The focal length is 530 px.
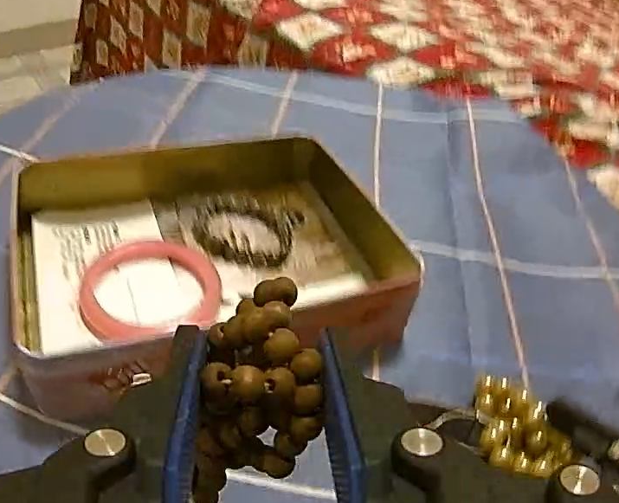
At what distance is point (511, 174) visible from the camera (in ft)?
1.454

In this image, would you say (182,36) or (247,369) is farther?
(182,36)

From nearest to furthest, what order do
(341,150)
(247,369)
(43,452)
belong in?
(247,369)
(43,452)
(341,150)

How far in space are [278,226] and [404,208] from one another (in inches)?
4.11

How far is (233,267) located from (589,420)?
21.6cm

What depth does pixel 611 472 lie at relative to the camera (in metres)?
0.177

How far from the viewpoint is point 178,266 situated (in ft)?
1.021

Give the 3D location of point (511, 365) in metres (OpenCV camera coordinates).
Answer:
(0.118, 0.068, 0.292)

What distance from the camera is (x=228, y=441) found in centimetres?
10.9

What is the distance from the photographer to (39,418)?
0.218 m

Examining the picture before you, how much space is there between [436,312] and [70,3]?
2.316 meters

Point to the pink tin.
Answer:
[391, 252]

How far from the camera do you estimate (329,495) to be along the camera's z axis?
21.9 cm

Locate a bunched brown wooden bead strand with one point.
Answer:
[259, 369]

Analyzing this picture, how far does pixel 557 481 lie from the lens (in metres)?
0.069

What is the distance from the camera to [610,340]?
1.019 feet

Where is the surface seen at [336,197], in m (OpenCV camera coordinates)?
(0.018, -0.035, 0.352)

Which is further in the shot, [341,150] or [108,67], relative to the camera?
[108,67]

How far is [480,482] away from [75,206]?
1.046ft
